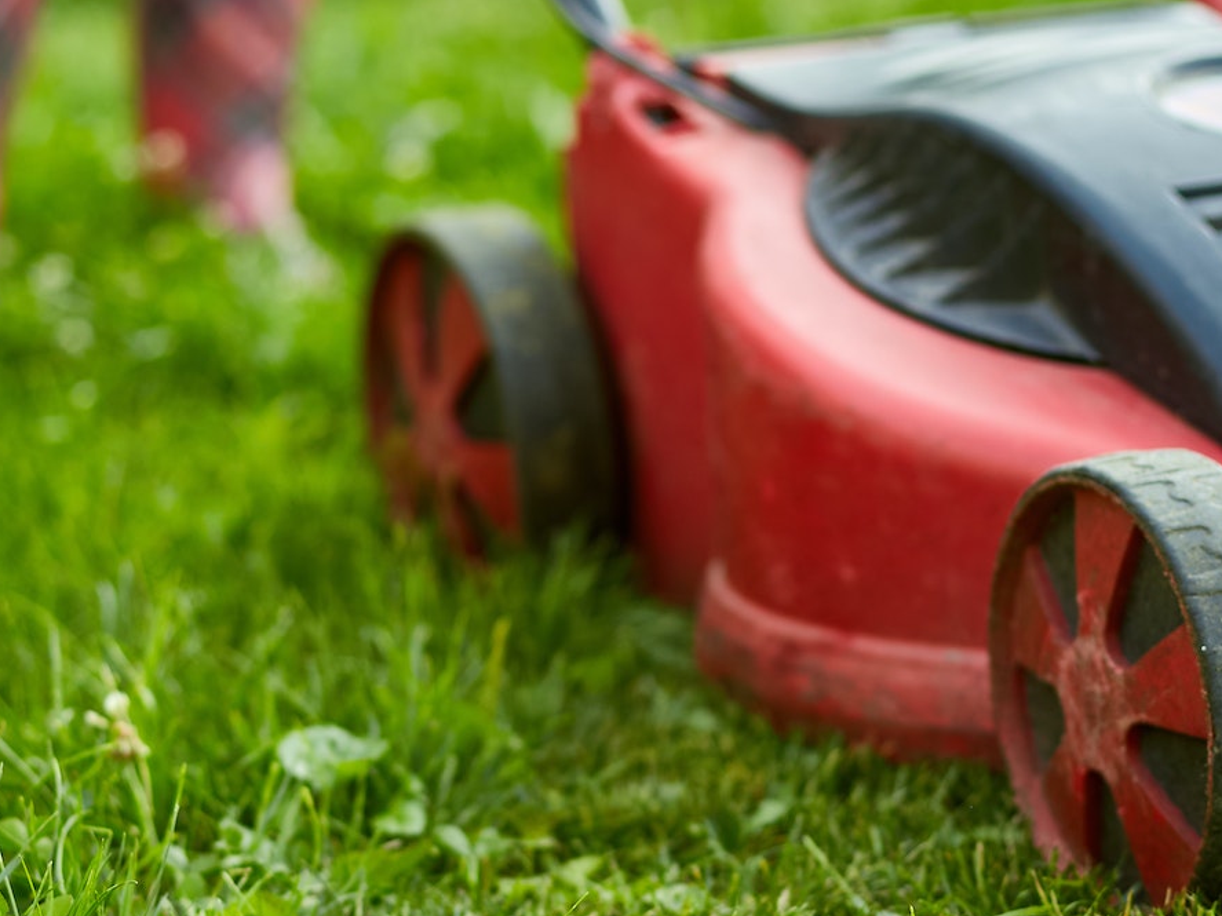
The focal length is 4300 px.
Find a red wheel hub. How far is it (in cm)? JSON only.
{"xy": [1093, 692], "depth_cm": 166.2}
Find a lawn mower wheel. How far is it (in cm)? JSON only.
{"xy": [1156, 678], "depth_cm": 161.5}
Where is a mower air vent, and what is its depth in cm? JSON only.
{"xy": [938, 232], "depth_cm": 184.2}
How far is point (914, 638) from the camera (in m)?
1.804
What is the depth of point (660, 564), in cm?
206.6
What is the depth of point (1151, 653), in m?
1.616
